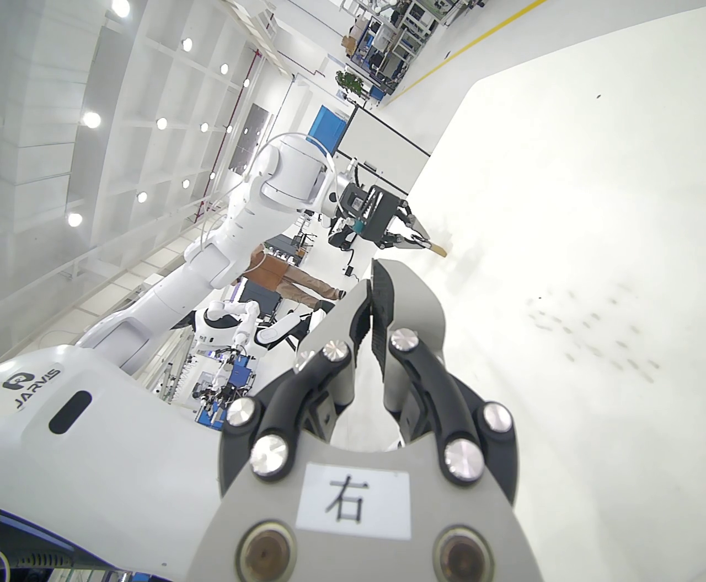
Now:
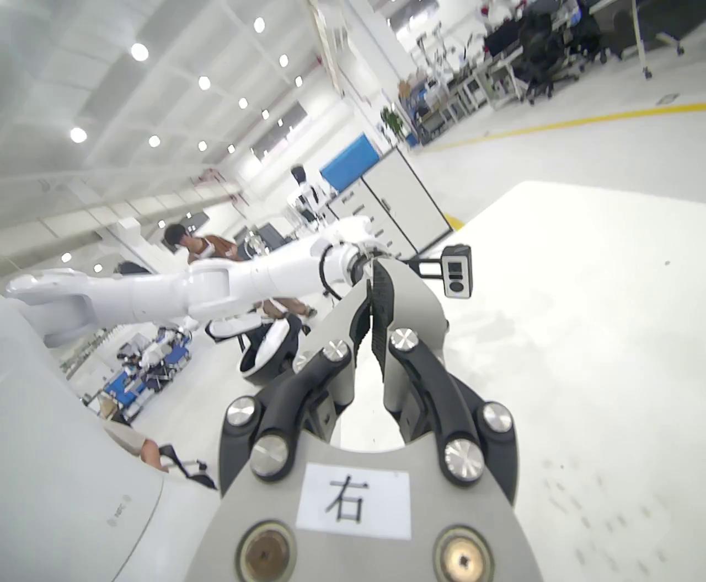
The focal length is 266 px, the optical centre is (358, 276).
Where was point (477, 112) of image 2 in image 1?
[431, 37]
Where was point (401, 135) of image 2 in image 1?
[364, 93]
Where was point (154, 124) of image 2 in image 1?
[135, 181]
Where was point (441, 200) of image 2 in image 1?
[425, 140]
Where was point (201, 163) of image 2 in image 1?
[191, 200]
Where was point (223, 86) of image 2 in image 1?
[180, 119]
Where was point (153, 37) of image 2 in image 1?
[99, 100]
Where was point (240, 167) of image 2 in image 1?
[227, 189]
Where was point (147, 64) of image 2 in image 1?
[104, 127]
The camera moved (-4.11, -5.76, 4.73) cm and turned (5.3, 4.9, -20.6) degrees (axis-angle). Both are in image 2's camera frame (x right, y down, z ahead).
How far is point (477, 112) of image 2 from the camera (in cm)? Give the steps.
Match in image 1: (431, 37)
Lens distortion: too large to triangulate
Estimated depth ≈ 560.4 cm
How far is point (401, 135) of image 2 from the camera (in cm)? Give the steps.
Match in image 1: (364, 93)
Lens distortion: small
With the camera's turn undone = (364, 93) rotated by (-5.3, -4.9, 20.6) degrees = (398, 137)
Parallax in x = 398 - 401 = -3 px, too small to triangulate
Estimated depth ≈ 594.8 cm
